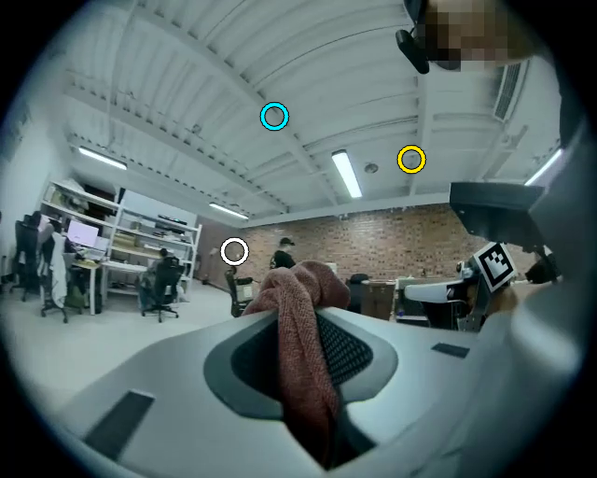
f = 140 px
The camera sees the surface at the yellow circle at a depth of 2.58 m.
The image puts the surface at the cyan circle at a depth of 2.05 m.
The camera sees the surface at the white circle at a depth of 7.22 m.
